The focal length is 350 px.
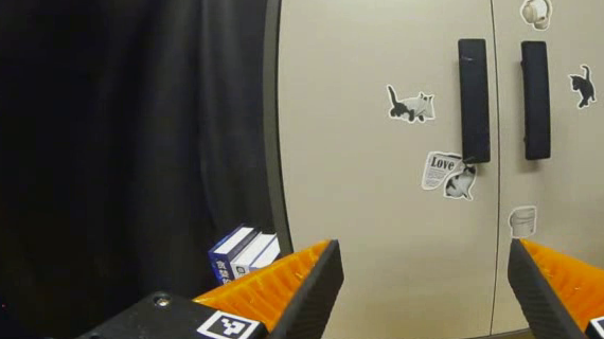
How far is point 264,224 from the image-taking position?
0.917 meters

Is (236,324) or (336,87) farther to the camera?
(336,87)

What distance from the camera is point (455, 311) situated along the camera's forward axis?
0.414m

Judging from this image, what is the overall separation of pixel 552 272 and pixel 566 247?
356 millimetres

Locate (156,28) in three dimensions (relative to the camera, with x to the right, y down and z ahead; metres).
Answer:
(-0.365, -0.325, 0.676)

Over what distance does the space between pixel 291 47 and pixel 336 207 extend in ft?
0.698

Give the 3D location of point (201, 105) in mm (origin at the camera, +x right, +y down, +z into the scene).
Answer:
(-272, -172, 862)

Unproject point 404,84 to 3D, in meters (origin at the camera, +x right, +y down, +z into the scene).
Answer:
(0.108, -0.103, 0.339)

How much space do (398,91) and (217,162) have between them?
0.639 meters

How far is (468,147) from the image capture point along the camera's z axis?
1.021 ft

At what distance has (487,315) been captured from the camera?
408mm

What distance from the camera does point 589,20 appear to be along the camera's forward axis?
0.258 metres

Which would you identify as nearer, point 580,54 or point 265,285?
point 265,285

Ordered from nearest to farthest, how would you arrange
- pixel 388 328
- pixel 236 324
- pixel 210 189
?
1. pixel 236 324
2. pixel 388 328
3. pixel 210 189

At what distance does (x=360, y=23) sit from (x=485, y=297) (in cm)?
43.7

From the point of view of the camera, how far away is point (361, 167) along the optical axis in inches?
14.82

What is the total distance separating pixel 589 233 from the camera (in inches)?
13.08

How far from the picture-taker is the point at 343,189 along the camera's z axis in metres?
0.388

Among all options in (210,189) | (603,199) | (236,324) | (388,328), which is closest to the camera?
(236,324)

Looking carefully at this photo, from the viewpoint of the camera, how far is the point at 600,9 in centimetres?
24.8

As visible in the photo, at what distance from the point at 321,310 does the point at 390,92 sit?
0.922ft

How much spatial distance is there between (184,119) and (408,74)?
63.5cm

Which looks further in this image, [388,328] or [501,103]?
[388,328]
